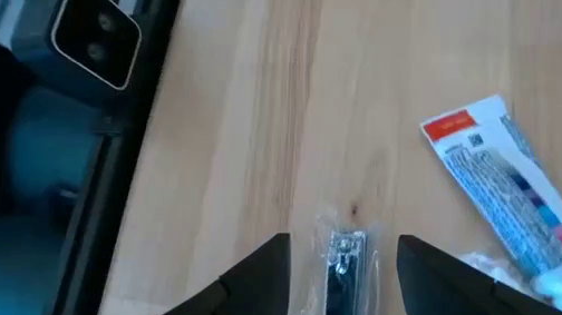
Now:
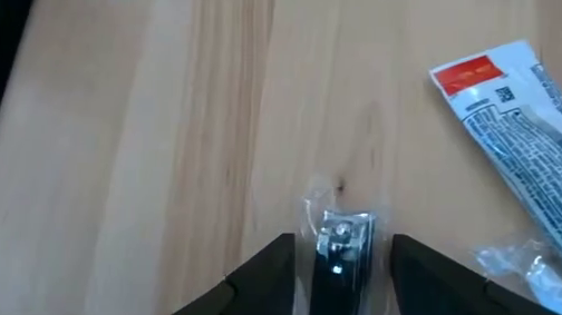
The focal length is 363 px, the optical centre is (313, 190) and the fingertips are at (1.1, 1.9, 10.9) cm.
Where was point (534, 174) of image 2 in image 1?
[489, 200]
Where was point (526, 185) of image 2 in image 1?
[486, 209]
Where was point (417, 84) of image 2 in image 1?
[413, 133]
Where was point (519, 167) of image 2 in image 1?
[479, 195]
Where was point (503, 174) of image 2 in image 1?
[473, 201]
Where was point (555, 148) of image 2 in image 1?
[507, 181]
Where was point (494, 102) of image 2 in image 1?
[466, 146]
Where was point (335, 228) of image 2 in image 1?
[339, 242]
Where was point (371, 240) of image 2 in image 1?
[365, 250]
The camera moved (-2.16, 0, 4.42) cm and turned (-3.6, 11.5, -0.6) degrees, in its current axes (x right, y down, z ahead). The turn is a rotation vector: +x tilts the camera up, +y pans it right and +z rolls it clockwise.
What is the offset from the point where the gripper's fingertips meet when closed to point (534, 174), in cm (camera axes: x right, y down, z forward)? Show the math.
Match in image 1: (489, 200)
Lens distortion: small
With the camera's turn undone = (489, 200) rotated by (3.6, -11.5, 0.6) degrees = (406, 179)
Disparity in x = 406 − 534 = -128 px
Pixels from centre = 406 − 313 = 93 px
Depth = (focal length × move right − pixels from centre × move ahead) ÷ disparity = (363 × (-2.16) − 93 × 4.42) ÷ (-128) = (-784.08 − 411.06) ÷ (-128) = -1195.14 ÷ (-128) = 9.3 cm
Right of the camera = (x − centre x) × depth ÷ focal length = (534 − 313) × 9.3 ÷ 363 = 5.7 cm
Down from the camera = (y − centre y) × depth ÷ focal length = (174 − 190) × 9.3 ÷ 363 = -0.4 cm
From the fingertips = (right, down, depth) − fingertips = (5.7, -0.4, 9.3) − (1.1, 1.9, 10.9) = (4.6, -2.3, -1.6) cm
Is that point where the fingertips would close? no
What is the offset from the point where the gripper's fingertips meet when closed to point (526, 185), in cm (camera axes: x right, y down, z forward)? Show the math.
Match in image 1: (486, 209)
Lens distortion: small
With the camera's turn undone = (486, 209) rotated by (3.6, -11.5, 0.6) degrees = (403, 187)
Disparity in x = 403 − 526 = -123 px
Pixels from centre = 403 − 313 = 90 px
Depth = (focal length × move right − pixels from centre × move ahead) ÷ disparity = (363 × (-2.16) − 90 × 4.42) ÷ (-123) = (-784.08 − 397.8) ÷ (-123) = -1181.88 ÷ (-123) = 9.6 cm
Right of the camera = (x − centre x) × depth ÷ focal length = (526 − 313) × 9.6 ÷ 363 = 5.6 cm
Down from the camera = (y − centre y) × depth ÷ focal length = (185 − 190) × 9.6 ÷ 363 = -0.1 cm
From the fingertips = (right, down, depth) − fingertips = (5.6, -0.1, 9.6) − (1.1, 1.9, 10.9) = (4.5, -2.0, -1.3) cm
Is that point where the fingertips would close? no
